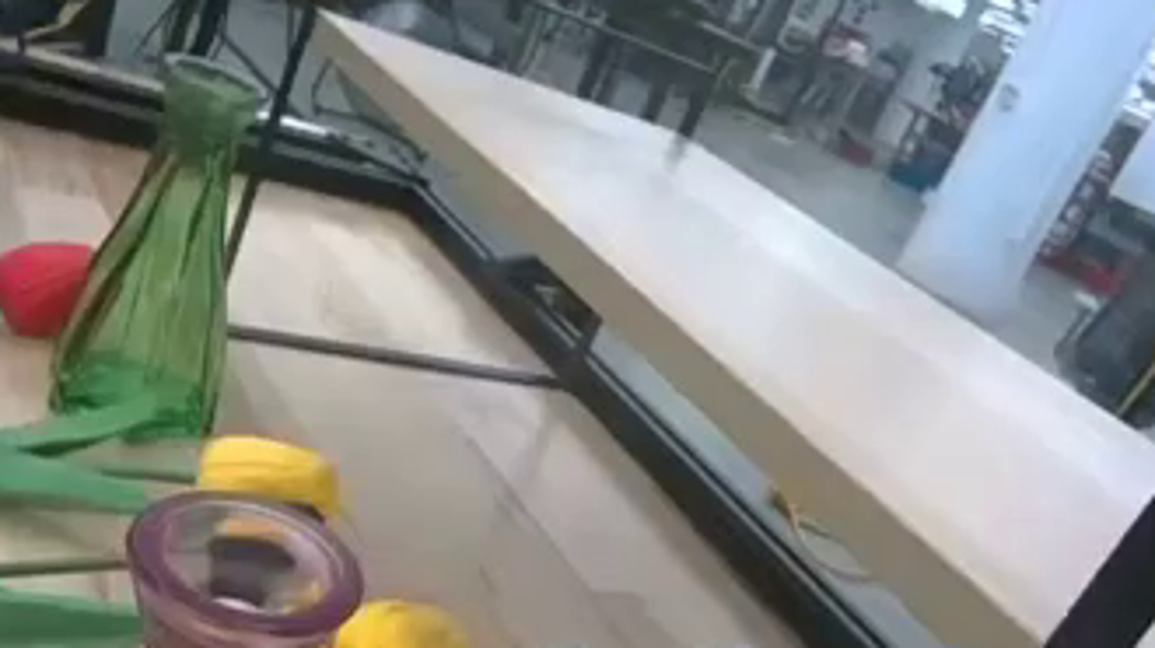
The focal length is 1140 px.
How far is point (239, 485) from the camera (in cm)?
36.3
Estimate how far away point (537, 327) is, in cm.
66.5
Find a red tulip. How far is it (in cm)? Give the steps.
Position in the image: (33, 278)
Endpoints: (40, 243), (40, 338)
Size in pixels = 338 - 243 = 95 px
Physical size ≈ 3.7 cm
Depth = focal length × physical size / size in pixels = 1140 × 3.7 / 95 = 44.4 cm
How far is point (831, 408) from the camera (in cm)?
25.1
